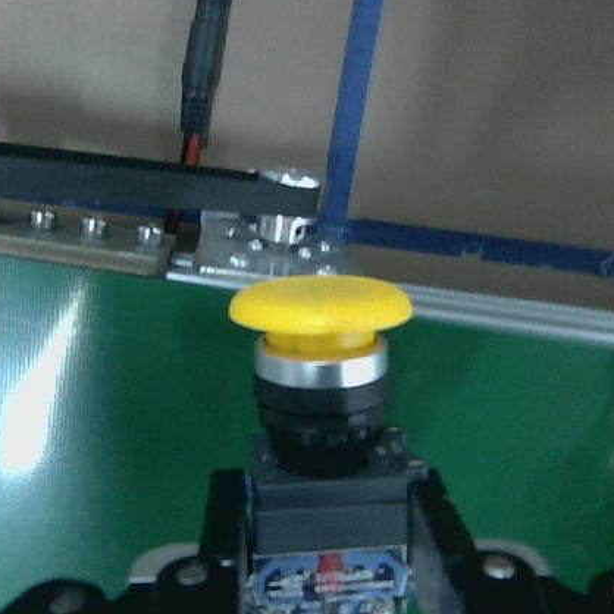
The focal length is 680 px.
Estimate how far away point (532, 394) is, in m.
0.19
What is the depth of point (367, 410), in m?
0.15
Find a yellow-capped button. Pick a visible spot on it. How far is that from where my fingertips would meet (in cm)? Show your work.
Where the fingertips would meet: pixel (322, 509), depth ≈ 16.0 cm
Yellow-capped button: pixel (310, 315), depth ≈ 14.7 cm
Ahead = object depth - fingertip depth = 14.7 - 16.0 = -1.3 cm
Right of the fingertips ≈ -0.4 cm
Down from the fingertips ≈ -4.7 cm
Straight-line distance = √(ahead² + right² + down²) = √((-1.3)² + (-0.4)² + (-4.7)²) = 4.9 cm
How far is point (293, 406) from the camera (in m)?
0.15
